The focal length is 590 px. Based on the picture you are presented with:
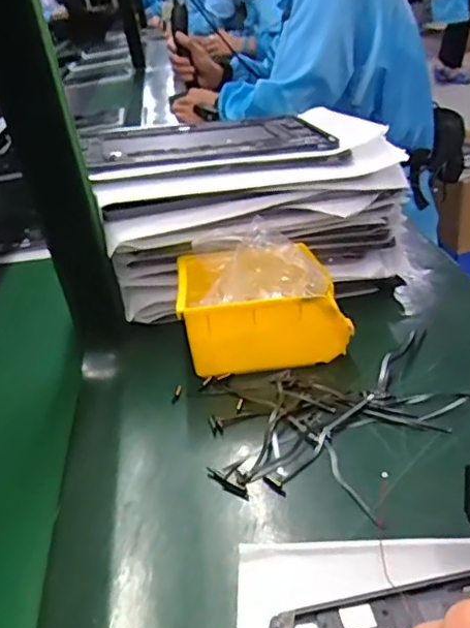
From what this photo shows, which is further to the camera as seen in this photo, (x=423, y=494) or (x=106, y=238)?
(x=106, y=238)

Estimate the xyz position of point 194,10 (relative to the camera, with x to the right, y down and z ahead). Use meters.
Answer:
(-0.171, -1.279, 2.642)

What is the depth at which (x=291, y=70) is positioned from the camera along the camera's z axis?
1.124m

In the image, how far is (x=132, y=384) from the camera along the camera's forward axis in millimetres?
507

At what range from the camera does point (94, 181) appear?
0.524 metres

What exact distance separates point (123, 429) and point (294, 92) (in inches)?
31.99

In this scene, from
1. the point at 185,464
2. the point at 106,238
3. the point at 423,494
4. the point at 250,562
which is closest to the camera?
the point at 250,562

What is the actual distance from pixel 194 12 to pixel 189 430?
8.570 ft

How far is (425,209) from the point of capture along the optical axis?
133.1 cm

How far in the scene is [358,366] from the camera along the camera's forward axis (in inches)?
19.68

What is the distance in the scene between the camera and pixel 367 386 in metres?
0.473

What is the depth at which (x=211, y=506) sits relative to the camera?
379 mm

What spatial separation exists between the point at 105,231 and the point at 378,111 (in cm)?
88.0

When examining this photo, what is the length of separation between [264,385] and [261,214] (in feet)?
0.523

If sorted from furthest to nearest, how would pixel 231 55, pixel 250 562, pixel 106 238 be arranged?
pixel 231 55 → pixel 106 238 → pixel 250 562

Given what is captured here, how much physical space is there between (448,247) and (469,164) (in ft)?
0.940

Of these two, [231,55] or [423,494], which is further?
[231,55]

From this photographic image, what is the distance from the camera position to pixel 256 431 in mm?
440

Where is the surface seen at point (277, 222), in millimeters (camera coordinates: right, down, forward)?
(38, -82, 545)

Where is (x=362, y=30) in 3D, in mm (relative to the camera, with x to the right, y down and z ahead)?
(222, -493, 1087)

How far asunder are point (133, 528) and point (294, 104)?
2.960 ft

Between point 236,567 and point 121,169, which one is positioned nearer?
point 236,567

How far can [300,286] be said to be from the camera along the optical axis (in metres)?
0.512
